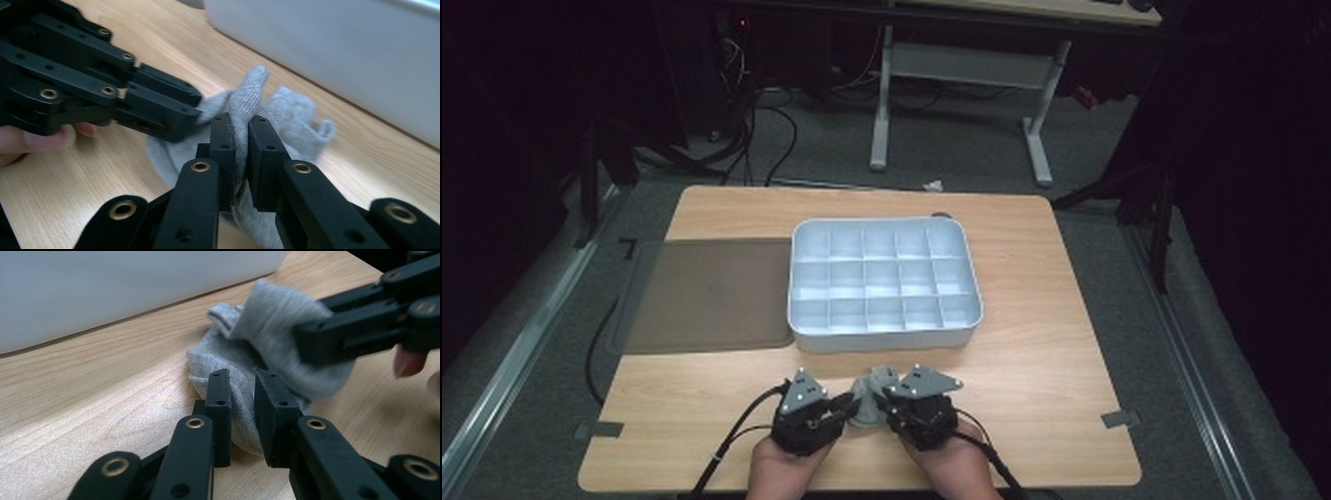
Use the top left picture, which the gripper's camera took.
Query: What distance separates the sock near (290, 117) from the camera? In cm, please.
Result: Around 12.6 centimeters.
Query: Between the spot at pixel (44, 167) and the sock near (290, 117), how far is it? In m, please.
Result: Around 0.161 meters.
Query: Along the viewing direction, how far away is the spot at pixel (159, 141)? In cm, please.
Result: Around 12.9 centimeters.
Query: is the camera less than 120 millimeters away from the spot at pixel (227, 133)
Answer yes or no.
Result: Yes.
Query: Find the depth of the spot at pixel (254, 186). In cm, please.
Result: Around 7.8 centimeters.
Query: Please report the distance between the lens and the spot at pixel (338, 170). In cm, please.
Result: Around 14.1 centimeters.
